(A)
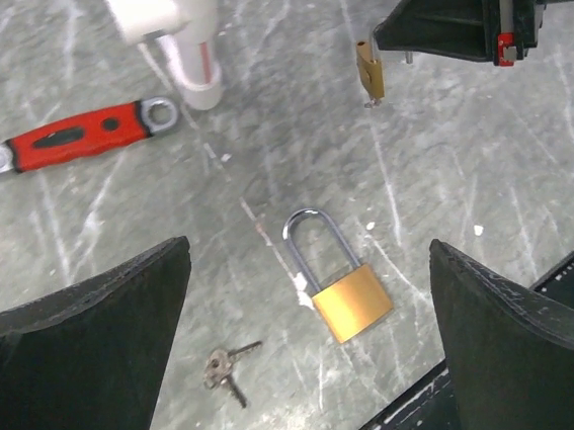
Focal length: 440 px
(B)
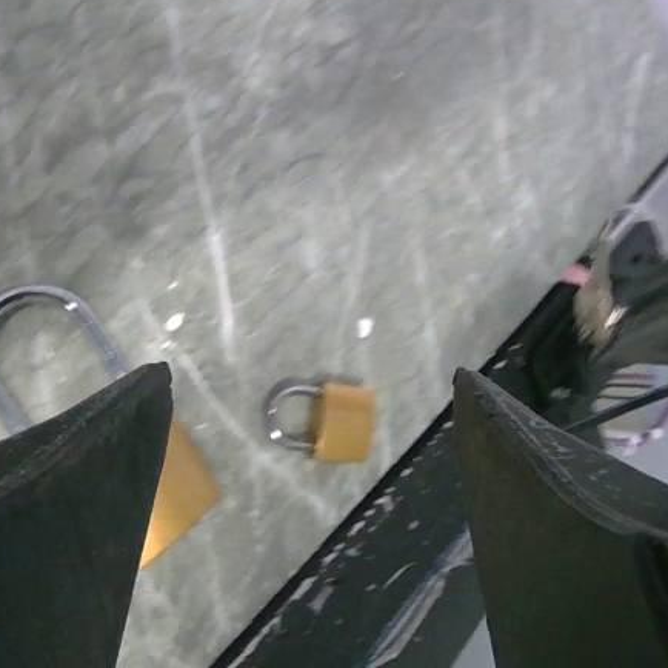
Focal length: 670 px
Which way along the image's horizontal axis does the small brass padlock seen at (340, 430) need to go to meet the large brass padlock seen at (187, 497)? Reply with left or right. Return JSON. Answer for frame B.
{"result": "left"}
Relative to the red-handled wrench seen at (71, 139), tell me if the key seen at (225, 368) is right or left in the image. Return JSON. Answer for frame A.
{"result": "right"}
